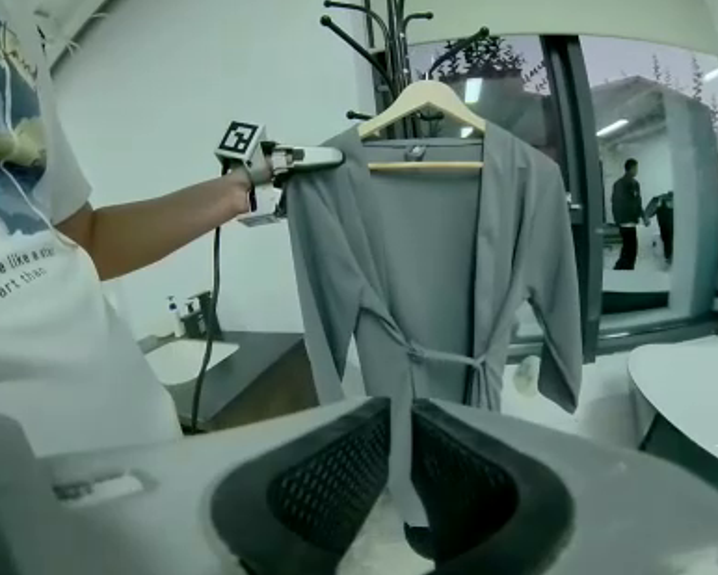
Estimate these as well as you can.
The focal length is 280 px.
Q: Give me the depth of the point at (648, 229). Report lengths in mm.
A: around 857 mm
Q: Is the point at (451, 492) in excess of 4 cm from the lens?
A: yes
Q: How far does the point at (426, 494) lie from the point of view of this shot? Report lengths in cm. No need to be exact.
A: around 10 cm
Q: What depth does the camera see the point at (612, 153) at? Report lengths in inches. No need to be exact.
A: around 29 in
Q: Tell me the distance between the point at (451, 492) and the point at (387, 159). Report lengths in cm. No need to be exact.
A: around 46 cm
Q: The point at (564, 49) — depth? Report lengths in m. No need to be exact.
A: around 0.64 m
